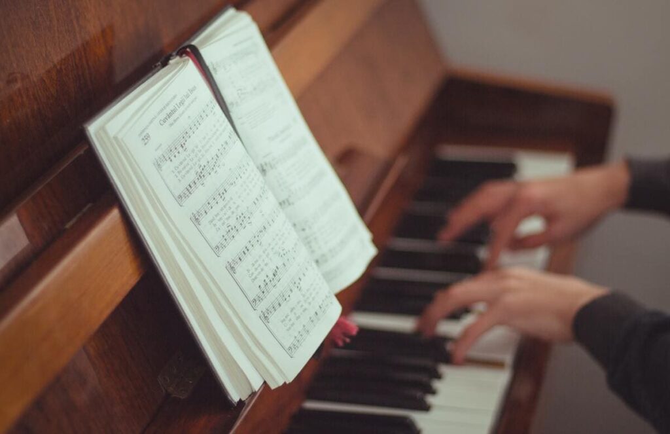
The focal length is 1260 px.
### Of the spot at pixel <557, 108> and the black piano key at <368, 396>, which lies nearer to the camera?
the black piano key at <368, 396>

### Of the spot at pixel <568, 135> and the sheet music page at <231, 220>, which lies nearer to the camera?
the sheet music page at <231, 220>

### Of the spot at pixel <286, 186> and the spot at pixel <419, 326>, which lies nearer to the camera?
the spot at pixel <286, 186>

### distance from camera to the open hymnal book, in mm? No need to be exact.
699mm

